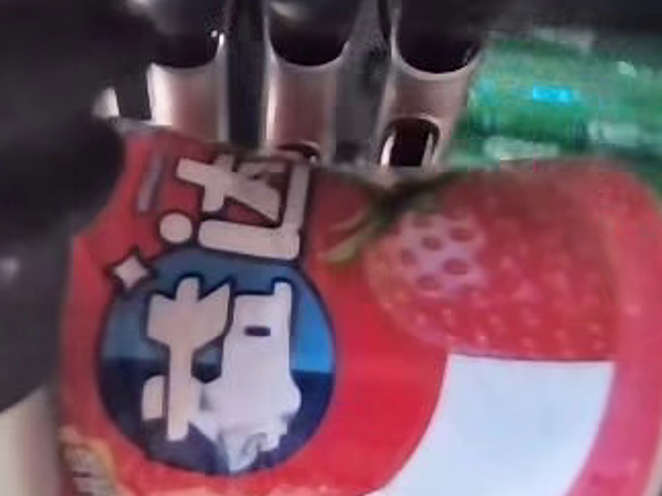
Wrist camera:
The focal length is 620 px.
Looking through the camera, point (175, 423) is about 3.0 in away.
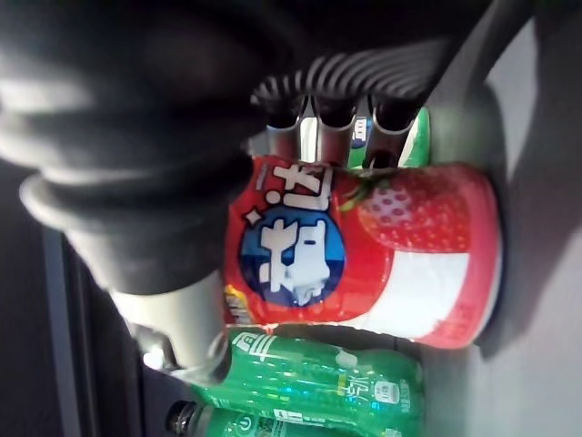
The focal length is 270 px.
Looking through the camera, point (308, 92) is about 2.8 in away.
